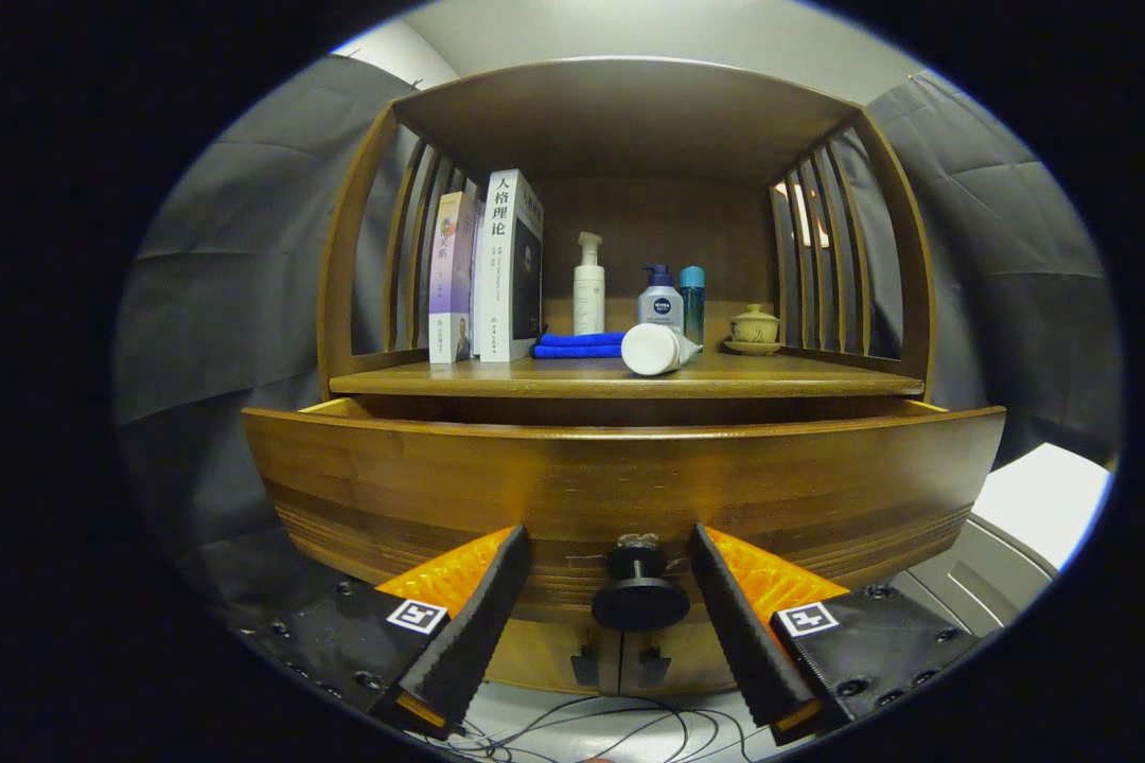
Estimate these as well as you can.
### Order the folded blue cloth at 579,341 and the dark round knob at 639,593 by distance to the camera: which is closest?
The dark round knob.

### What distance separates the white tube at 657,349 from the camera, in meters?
Approximately 0.223 m.

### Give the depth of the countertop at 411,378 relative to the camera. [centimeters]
Approximately 23.3 cm.

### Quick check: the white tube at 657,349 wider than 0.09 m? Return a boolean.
False

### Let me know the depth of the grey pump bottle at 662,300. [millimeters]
Approximately 436 mm.

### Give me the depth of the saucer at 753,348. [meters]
Approximately 0.461 m.

